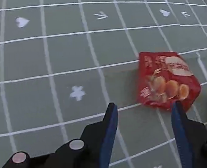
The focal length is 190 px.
### What's the range from the camera to the red snack bag located at (x=166, y=81)? Reply in plain English.
0.192 m or so.

### Distance from camera: which is greater, the surface at (x=6, y=98) or the green checked tablecloth located at (x=35, y=37)? Reply in plain English.
That would be the green checked tablecloth located at (x=35, y=37).

### Find the depth of the surface at (x=35, y=138). Reply in plain English.
Roughly 0.162 m from the viewpoint.

